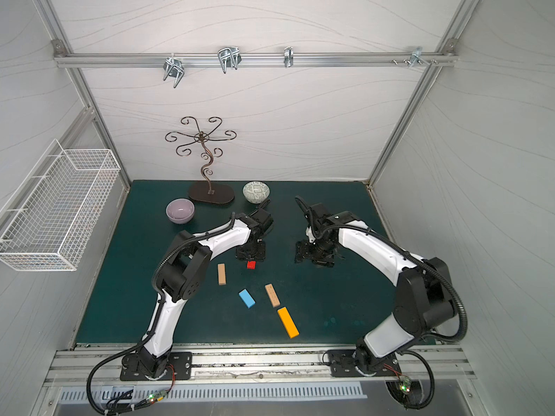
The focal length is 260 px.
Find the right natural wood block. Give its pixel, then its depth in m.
(275, 302), 0.864 m
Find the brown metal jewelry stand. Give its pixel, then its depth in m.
(221, 193), 1.179 m
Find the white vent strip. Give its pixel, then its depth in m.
(176, 393), 0.712 m
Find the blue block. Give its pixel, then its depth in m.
(247, 299), 0.872 m
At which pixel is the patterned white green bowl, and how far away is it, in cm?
(255, 192), 118.9 cm
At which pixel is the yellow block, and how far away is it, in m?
(292, 331), 0.808 m
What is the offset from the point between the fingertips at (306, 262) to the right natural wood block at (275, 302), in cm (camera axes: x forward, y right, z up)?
-1.5, -10.8, -12.9
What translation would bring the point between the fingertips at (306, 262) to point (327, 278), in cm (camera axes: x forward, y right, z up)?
3.4, 8.4, -6.3
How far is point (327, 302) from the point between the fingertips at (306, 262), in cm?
15.6
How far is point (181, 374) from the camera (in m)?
0.735
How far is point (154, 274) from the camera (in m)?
0.486
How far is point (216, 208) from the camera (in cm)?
116.2
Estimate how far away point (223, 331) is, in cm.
82.1
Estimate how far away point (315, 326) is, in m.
0.828
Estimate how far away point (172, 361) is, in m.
0.753
